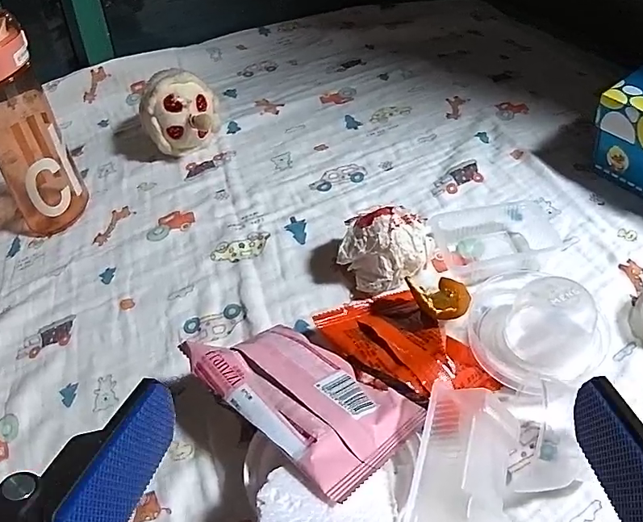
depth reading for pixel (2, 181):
51.9 cm
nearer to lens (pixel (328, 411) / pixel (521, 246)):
Pixel (328, 411)
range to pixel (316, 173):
45.0 cm
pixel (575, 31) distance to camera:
63.8 cm
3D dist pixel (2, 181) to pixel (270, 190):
36.4 cm
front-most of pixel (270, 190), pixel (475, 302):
Pixel (475, 302)
